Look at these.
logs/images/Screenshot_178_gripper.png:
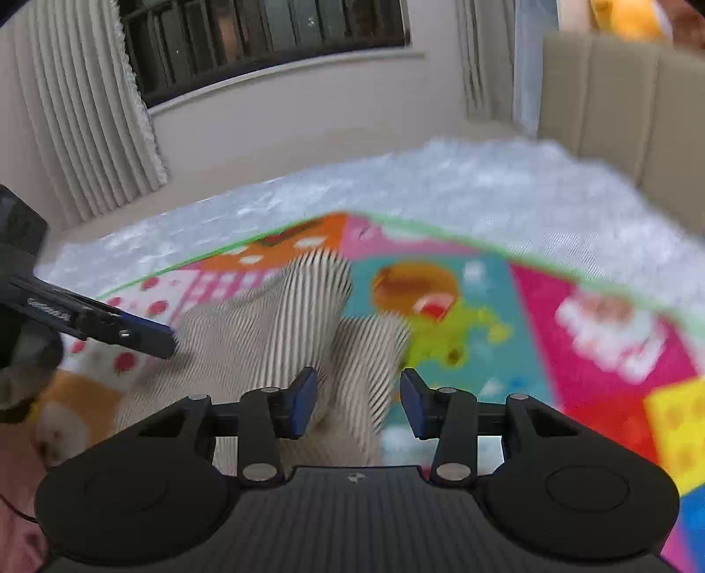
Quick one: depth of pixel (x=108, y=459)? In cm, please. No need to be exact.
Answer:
5 centimetres
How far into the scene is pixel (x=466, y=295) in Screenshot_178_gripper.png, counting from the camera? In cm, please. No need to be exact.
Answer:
30 centimetres
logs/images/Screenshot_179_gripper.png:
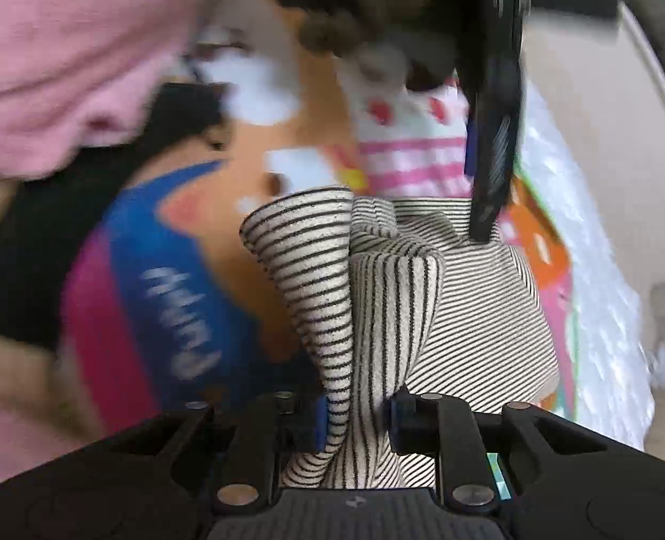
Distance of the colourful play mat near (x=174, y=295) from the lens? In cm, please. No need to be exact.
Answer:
20 centimetres
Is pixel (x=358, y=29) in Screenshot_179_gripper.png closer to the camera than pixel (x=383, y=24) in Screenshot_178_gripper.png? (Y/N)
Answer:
Y
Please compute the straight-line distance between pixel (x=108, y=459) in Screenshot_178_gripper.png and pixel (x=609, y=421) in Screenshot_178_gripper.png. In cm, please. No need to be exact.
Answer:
28 centimetres
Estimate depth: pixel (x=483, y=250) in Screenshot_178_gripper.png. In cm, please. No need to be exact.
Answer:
35 centimetres
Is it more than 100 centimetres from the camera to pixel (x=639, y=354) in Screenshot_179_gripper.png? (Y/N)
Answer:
N
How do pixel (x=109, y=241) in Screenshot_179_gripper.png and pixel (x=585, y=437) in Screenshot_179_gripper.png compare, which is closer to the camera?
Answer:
pixel (x=585, y=437) in Screenshot_179_gripper.png
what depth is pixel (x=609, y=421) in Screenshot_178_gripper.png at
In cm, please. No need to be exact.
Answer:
18 centimetres
